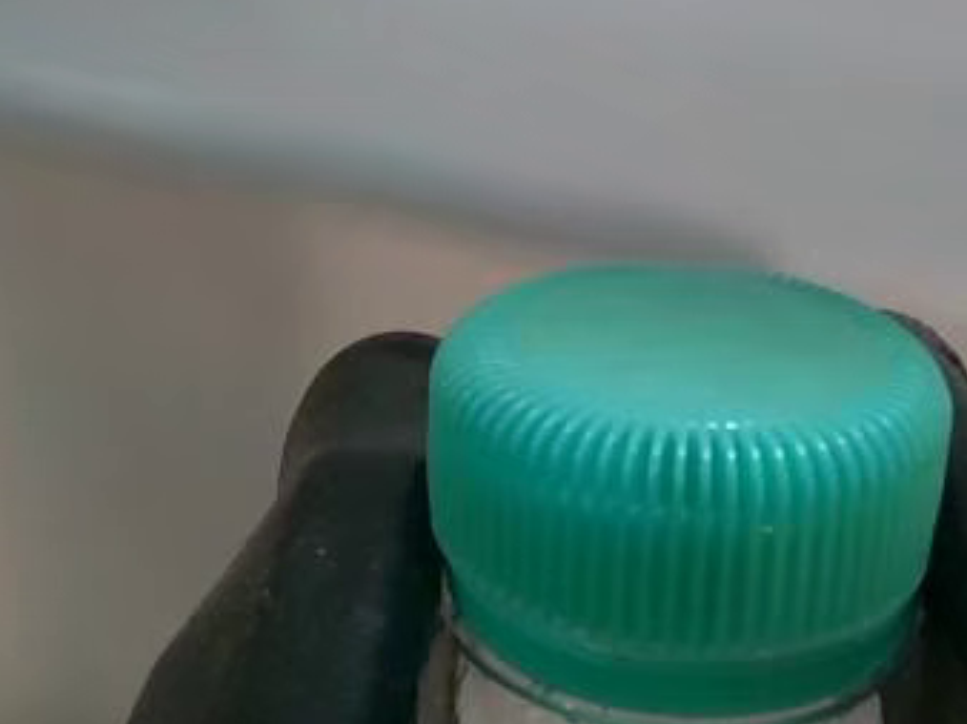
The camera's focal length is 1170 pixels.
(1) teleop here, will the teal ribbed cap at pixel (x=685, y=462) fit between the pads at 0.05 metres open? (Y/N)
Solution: Y
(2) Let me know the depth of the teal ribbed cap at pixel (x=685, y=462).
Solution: 0.058 metres
